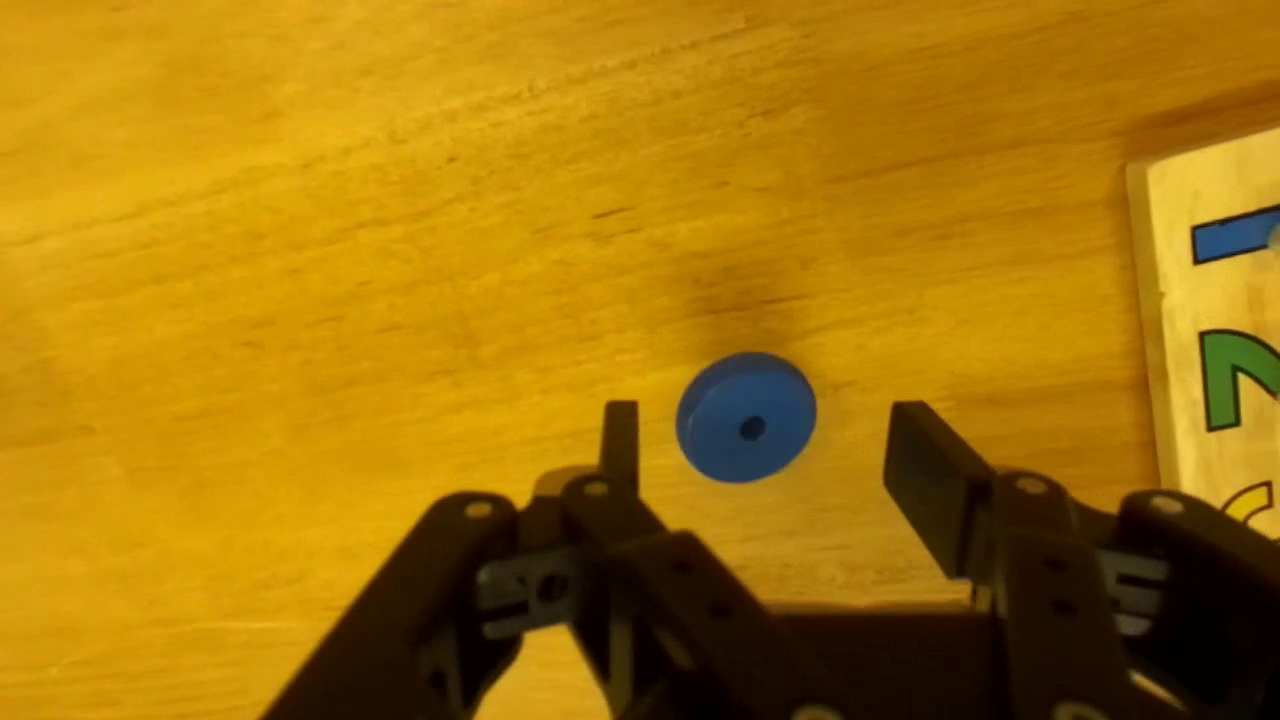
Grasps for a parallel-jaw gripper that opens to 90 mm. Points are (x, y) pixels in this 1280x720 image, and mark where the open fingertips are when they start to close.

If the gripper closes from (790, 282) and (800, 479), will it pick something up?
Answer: Yes

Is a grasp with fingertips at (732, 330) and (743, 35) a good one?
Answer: No

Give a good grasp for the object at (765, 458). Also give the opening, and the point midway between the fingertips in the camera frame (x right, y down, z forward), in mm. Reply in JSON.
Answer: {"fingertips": [[648, 386], [847, 392]], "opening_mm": 54, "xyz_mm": [29, 7, 201]}

